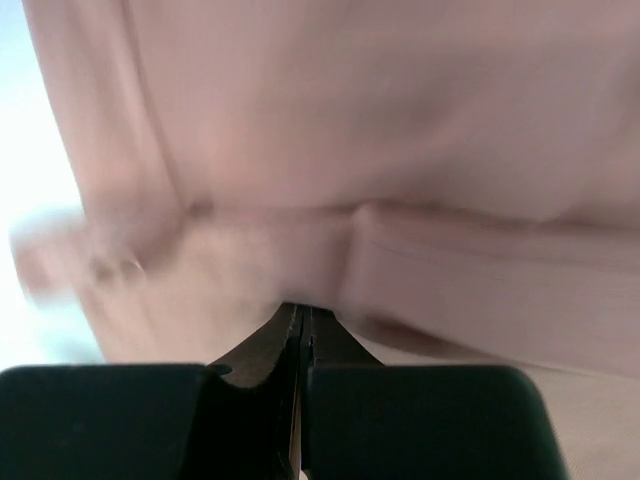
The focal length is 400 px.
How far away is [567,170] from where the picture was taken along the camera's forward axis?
0.329ft

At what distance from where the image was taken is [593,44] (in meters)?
0.090

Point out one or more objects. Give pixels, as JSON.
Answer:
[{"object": "blurred pink fabric", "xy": [350, 129]}]

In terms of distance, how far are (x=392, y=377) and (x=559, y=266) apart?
0.098 meters

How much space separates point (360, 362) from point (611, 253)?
7.6 cm

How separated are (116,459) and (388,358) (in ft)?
0.394

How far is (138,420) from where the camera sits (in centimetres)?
3.1

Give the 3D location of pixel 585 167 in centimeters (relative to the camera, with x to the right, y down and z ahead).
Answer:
(6.7, -1.9, 9.9)

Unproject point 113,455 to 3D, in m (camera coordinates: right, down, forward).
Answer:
(-0.016, 0.016, 0.029)

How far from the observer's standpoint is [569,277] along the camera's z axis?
0.358ft

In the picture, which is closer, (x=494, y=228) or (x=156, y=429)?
(x=156, y=429)

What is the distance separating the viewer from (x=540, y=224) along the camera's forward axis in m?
0.109

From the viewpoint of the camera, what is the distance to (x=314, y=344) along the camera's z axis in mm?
91

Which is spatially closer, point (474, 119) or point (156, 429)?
point (156, 429)

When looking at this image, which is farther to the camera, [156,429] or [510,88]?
[510,88]

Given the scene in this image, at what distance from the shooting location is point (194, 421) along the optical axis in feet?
0.104

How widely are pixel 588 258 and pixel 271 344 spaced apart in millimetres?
87

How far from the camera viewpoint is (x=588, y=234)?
10.4cm
